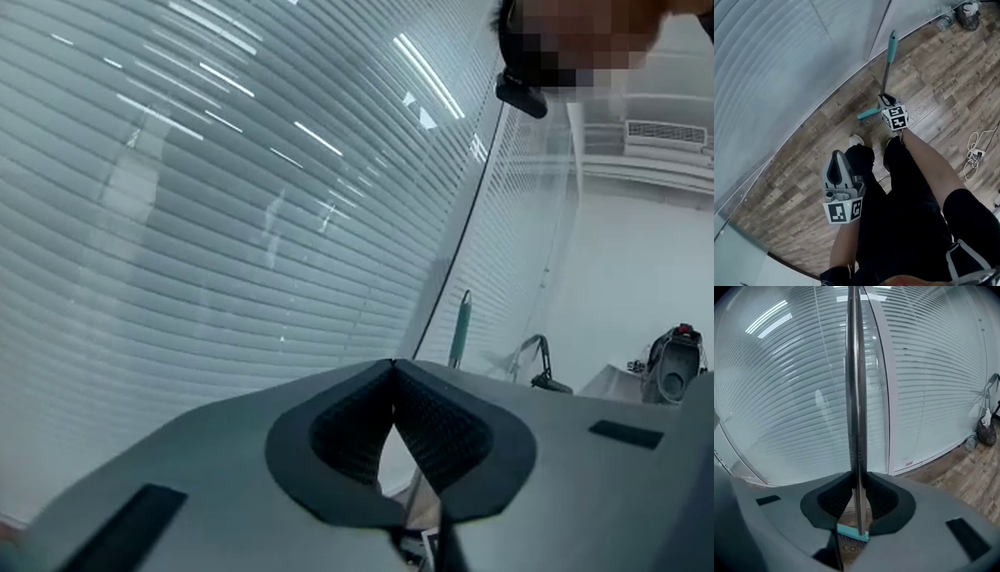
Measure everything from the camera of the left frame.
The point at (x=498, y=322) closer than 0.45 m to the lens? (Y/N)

N

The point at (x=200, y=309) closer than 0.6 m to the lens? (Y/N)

Y

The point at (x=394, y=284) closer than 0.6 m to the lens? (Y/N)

Y

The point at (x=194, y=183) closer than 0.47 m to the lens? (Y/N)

Y

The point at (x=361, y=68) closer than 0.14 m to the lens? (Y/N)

N

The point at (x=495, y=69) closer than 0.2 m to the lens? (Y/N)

N

